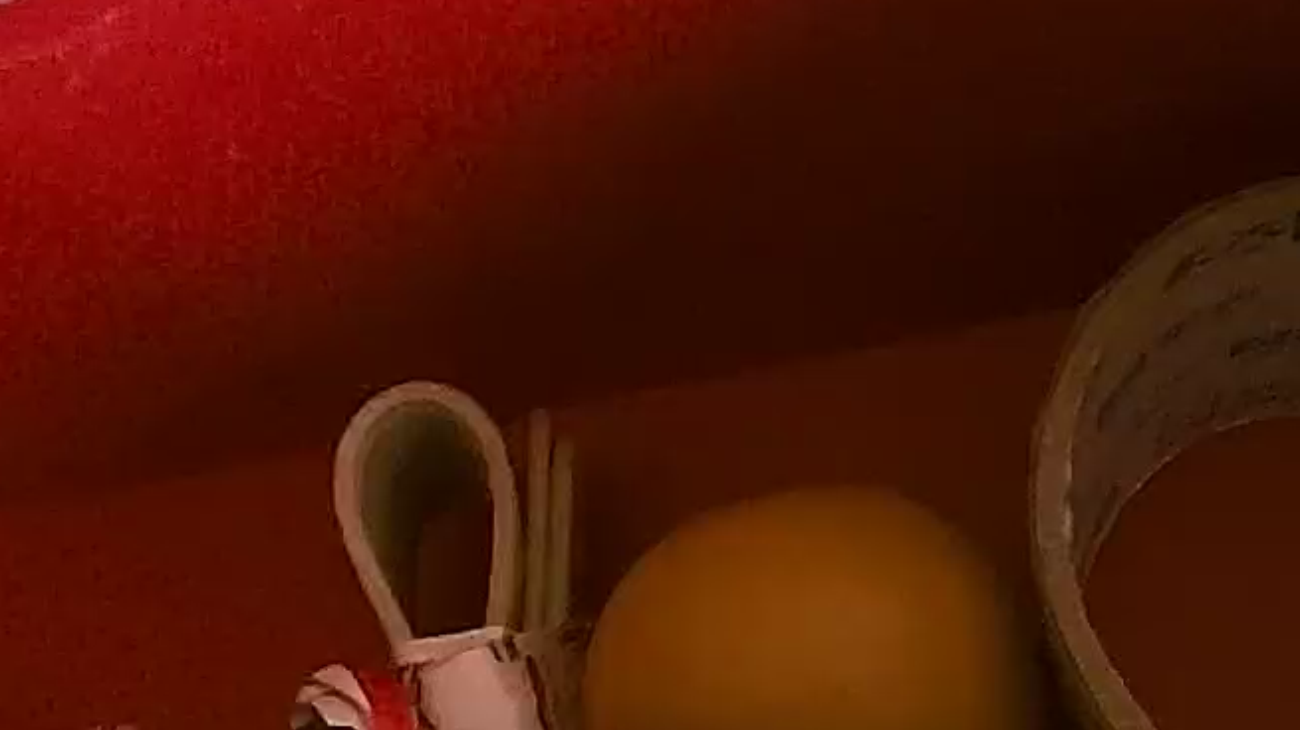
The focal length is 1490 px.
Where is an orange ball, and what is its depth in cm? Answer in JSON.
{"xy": [822, 651], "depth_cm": 16.6}
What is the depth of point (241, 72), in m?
0.175
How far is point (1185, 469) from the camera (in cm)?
19.9
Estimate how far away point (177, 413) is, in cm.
25.7
